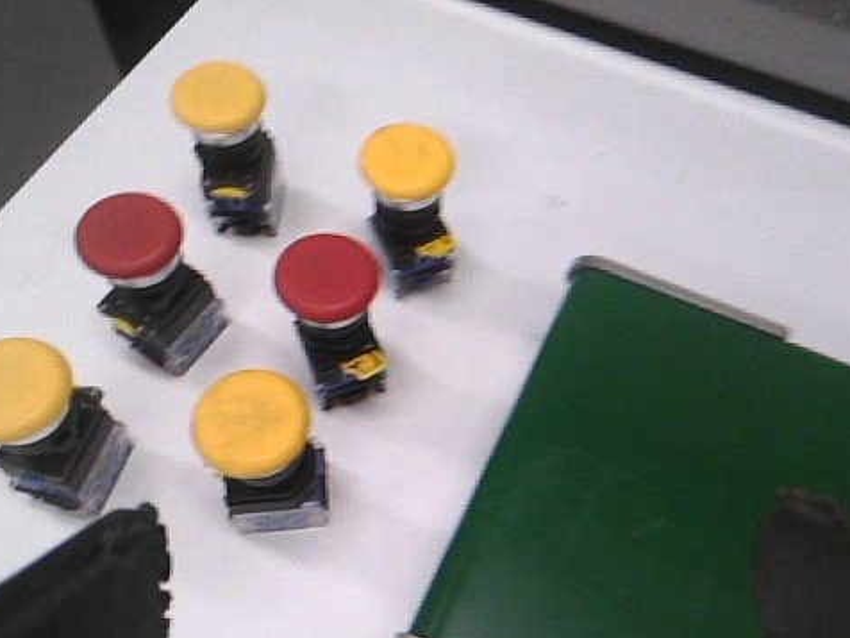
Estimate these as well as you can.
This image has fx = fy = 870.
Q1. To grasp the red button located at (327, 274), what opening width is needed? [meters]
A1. 0.037

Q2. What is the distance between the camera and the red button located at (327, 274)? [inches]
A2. 12.3

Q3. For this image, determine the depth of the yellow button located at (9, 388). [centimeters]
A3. 28.3

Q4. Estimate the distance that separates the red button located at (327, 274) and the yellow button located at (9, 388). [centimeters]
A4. 10.9

